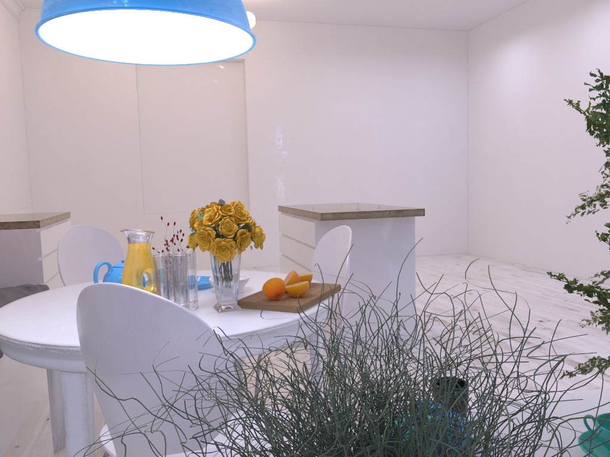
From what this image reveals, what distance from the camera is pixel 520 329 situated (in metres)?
3.52

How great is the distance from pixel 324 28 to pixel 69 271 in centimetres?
493

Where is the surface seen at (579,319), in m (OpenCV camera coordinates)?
(1.94, 0.64, 3.74)

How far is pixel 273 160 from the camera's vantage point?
6384 millimetres

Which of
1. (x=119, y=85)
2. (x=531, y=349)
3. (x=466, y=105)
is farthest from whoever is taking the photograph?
(x=466, y=105)

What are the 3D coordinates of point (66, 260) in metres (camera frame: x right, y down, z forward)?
(-1.11, 0.15, 2.45)

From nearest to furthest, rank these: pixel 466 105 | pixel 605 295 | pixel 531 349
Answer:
pixel 605 295
pixel 531 349
pixel 466 105

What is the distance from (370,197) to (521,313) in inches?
122

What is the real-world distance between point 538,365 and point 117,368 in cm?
250

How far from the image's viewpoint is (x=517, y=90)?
19.7 feet

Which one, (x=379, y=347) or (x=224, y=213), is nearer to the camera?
(x=224, y=213)

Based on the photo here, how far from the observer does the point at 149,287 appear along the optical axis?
165 centimetres

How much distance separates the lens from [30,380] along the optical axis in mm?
2482

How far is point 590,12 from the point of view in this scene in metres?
4.96

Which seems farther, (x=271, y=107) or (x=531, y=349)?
(x=271, y=107)

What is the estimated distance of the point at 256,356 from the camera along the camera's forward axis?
10.3 feet

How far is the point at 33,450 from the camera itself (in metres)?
2.08

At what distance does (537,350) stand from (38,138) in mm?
5254

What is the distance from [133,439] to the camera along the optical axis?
3.42 feet

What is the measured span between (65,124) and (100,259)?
3.69 metres

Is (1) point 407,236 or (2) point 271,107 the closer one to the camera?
(1) point 407,236

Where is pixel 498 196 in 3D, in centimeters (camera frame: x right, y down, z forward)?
(236, -40, 646)

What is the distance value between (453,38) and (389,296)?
15.7ft
